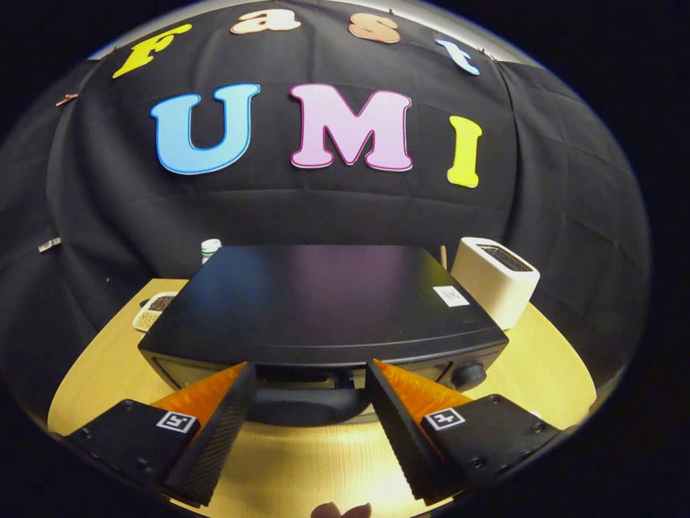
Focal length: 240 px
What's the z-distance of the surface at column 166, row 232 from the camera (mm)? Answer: 579 millimeters
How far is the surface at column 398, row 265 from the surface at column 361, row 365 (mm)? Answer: 164 millimeters
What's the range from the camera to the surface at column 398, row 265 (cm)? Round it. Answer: 28 centimeters
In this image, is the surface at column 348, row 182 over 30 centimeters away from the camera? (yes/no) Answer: yes
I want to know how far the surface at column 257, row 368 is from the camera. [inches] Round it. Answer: 5 inches
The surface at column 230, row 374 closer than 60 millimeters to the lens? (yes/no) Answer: no
